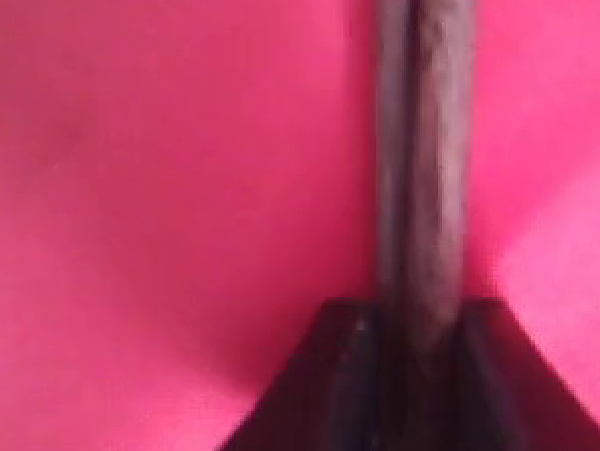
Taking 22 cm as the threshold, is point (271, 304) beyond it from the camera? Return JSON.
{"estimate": false}
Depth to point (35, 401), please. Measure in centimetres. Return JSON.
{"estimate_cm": 13.6}
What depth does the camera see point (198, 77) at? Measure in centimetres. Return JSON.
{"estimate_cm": 11.4}
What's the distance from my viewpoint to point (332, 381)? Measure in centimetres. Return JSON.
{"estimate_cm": 9.7}
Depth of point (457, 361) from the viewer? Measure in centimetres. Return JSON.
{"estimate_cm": 11.3}
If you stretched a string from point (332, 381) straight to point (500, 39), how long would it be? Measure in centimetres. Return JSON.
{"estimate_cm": 3.9}
